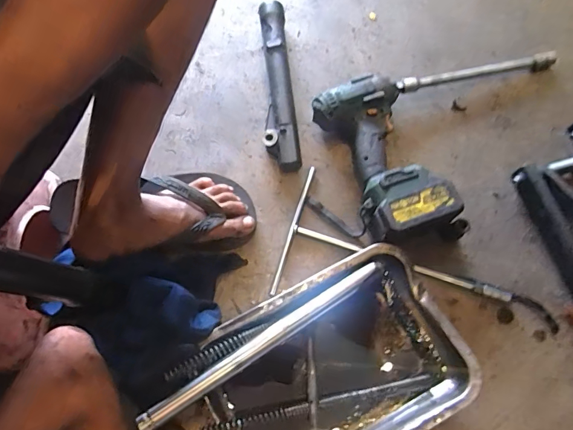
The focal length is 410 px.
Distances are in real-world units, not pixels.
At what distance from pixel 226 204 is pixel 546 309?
1.511 feet

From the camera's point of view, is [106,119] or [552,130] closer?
[106,119]

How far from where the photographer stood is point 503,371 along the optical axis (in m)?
0.54

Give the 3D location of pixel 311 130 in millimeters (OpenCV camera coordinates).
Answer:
(40, -136, 658)

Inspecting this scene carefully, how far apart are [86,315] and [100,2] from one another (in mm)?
425

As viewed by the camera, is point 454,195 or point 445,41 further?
point 445,41

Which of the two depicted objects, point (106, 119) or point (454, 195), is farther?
point (454, 195)

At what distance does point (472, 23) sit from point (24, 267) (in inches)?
30.77

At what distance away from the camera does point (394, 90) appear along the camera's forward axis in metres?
0.63

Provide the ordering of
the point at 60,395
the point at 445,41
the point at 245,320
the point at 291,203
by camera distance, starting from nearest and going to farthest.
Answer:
the point at 60,395
the point at 245,320
the point at 291,203
the point at 445,41

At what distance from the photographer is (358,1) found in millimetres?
740

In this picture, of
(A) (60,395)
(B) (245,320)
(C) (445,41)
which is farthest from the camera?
(C) (445,41)

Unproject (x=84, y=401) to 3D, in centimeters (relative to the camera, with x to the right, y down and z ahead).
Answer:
(-21.4, 19.8, 43.6)

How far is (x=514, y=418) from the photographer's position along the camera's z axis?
1.726 ft

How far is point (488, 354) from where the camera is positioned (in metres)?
0.54

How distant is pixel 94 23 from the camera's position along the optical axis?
23.4 centimetres

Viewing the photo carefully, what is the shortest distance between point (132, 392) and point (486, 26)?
80.7 cm

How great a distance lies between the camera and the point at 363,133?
0.59 metres

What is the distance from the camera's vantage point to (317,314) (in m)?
0.52

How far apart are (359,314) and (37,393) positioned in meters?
0.38

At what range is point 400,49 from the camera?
70.5 centimetres

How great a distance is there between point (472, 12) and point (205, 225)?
61.6cm

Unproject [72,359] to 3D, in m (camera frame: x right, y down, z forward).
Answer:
(-0.238, 0.160, 0.457)
